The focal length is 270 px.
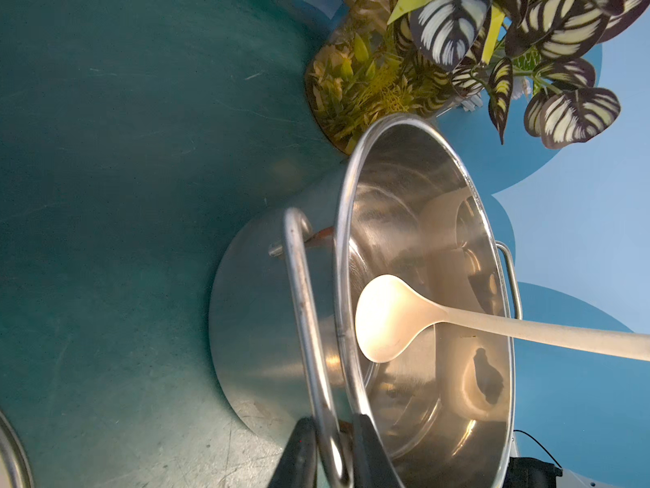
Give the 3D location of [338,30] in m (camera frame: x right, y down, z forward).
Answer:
(0.017, -0.235, 0.331)

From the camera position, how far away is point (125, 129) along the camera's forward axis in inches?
8.69

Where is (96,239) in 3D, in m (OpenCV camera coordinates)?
(-0.157, -0.002, 0.195)

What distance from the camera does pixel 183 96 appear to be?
0.257 metres

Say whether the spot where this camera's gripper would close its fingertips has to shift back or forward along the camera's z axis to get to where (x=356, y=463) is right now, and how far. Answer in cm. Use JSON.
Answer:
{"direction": "back", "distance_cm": 2.6}

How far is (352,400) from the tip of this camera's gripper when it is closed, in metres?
0.007

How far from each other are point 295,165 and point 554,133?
0.861 feet

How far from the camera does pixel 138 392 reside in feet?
0.631

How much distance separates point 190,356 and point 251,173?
0.554ft

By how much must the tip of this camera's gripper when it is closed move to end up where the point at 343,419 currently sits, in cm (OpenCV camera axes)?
(0.2, 0.6, 0.5)

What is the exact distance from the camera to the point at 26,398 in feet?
0.523

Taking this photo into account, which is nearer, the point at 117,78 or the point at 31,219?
the point at 31,219

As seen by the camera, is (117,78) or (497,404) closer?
(117,78)

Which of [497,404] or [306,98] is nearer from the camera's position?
[497,404]

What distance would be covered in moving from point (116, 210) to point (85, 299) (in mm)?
61

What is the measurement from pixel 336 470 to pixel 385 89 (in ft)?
1.129

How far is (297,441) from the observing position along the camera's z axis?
0.246 ft

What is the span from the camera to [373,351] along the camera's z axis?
0.867 feet

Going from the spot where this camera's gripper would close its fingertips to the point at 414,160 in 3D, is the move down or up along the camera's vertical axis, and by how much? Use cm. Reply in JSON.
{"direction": "up", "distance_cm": 12.0}

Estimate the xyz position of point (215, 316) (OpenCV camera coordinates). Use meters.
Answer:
(-0.084, 0.053, 0.214)

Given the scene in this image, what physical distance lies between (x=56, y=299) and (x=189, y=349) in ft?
0.285

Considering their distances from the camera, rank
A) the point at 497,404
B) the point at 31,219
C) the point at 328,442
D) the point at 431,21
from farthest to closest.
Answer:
the point at 497,404 → the point at 431,21 → the point at 31,219 → the point at 328,442

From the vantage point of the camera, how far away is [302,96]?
1.187ft

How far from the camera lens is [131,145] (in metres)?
0.221

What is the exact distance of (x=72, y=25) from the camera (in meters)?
0.213

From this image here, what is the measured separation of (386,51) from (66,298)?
13.63 inches

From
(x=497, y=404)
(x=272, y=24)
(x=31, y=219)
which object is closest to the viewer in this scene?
(x=31, y=219)
